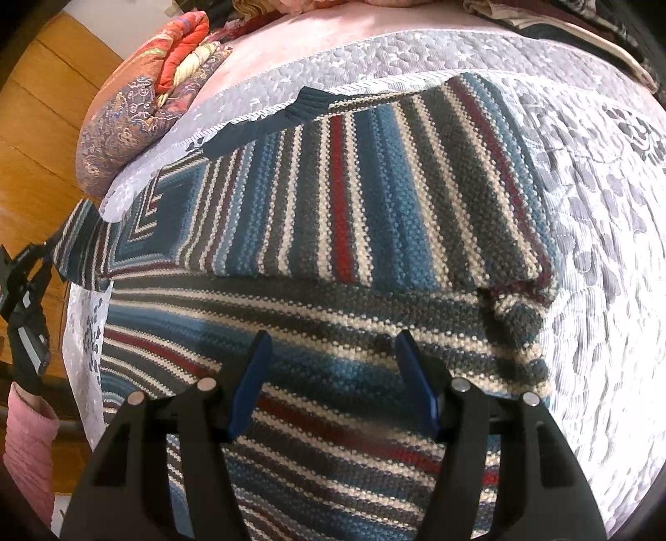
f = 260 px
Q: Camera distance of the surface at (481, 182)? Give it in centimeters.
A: 11.7 centimeters
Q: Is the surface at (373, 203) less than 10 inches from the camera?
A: Yes
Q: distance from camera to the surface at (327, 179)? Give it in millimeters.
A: 177 millimeters
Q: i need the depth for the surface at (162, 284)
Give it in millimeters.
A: 240 millimeters
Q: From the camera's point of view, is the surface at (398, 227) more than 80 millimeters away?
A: Yes
